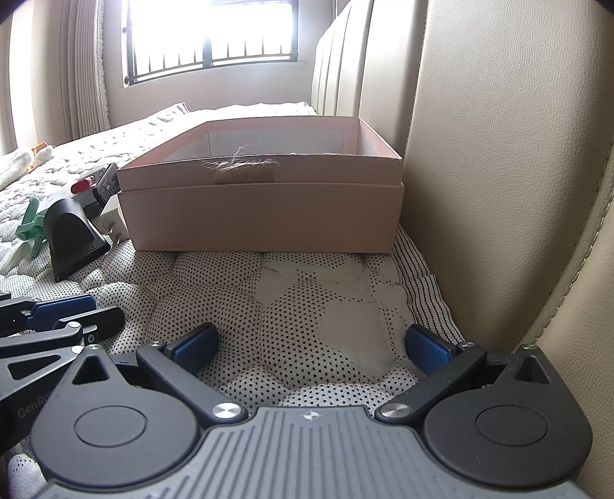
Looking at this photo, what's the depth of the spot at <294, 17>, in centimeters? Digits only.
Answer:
151.8
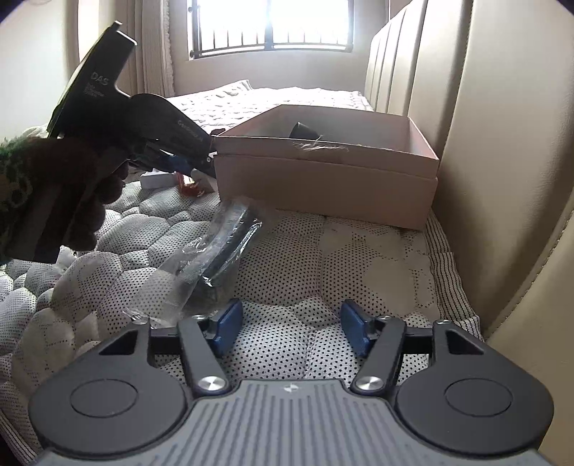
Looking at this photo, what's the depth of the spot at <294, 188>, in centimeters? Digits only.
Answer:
23.3
